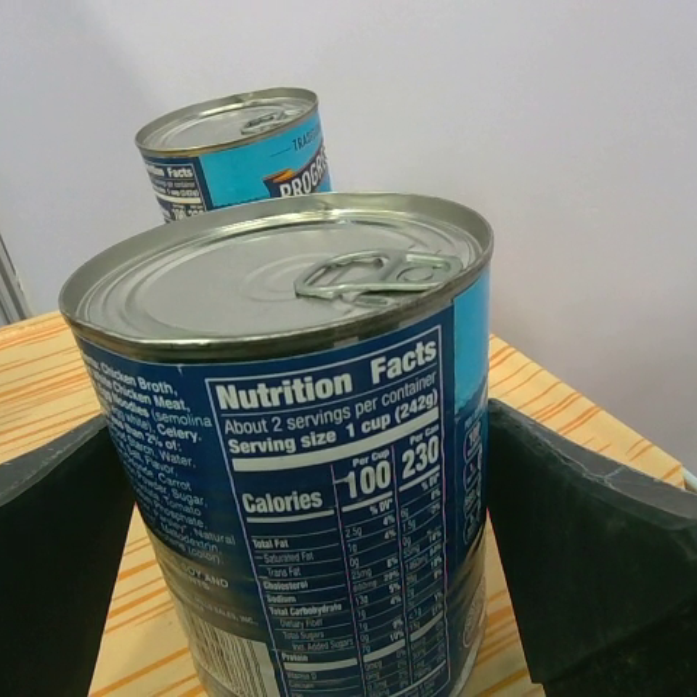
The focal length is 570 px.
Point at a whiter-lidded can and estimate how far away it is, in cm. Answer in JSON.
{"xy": [283, 352], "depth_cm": 8.0}
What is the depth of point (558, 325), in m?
0.399
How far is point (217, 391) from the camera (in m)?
0.083
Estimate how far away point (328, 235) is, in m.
0.127
